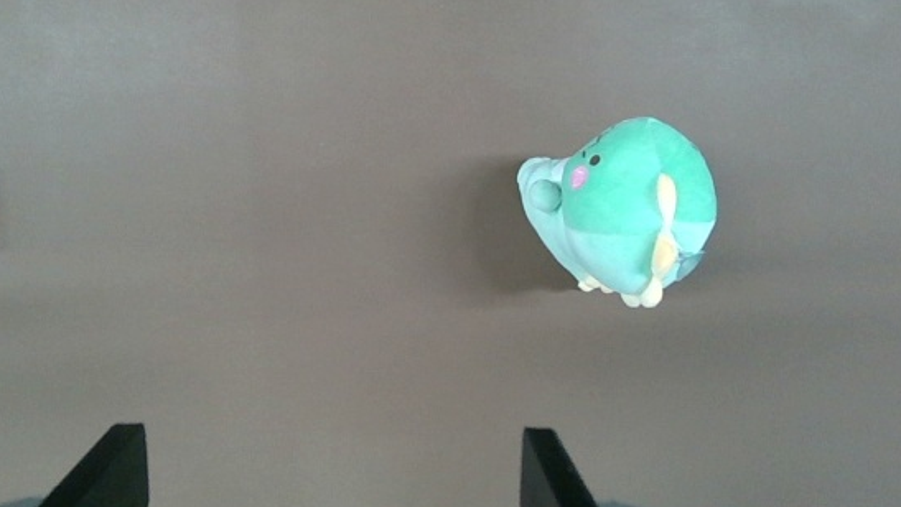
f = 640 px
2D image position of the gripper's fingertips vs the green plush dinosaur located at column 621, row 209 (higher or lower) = Lower.
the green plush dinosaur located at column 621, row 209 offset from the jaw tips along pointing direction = 269 millimetres.
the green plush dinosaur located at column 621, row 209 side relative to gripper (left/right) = Right.
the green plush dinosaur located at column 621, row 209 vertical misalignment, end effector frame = 30 millimetres up.
